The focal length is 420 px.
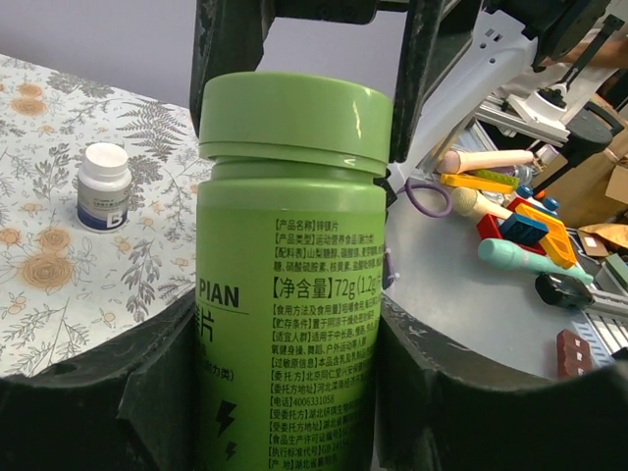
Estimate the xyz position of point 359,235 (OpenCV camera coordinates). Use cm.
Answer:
(1.0, 0.0, 9.5)

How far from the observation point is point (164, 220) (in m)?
0.490

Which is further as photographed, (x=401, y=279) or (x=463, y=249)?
(x=463, y=249)

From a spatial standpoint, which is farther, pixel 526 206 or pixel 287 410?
pixel 526 206

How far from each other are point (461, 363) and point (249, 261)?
4.6 centimetres

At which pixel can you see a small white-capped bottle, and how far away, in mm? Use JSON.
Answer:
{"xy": [104, 184], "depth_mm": 400}

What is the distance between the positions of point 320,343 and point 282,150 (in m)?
0.043

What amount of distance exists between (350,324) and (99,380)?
54 mm

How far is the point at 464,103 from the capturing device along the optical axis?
42.5 centimetres

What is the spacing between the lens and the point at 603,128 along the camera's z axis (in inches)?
64.36

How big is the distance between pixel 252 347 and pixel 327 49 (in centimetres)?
67.5

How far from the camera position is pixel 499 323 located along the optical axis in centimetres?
59.5

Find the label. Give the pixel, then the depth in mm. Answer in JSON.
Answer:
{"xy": [291, 294], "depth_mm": 90}

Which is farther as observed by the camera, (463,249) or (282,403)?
(463,249)

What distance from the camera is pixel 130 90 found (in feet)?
2.241

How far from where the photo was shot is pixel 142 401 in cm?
7.5

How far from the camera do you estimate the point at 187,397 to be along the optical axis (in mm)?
107

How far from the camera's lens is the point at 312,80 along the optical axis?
0.086m

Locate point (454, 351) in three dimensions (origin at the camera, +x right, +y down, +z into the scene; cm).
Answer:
(2.9, 2.4, 8.8)
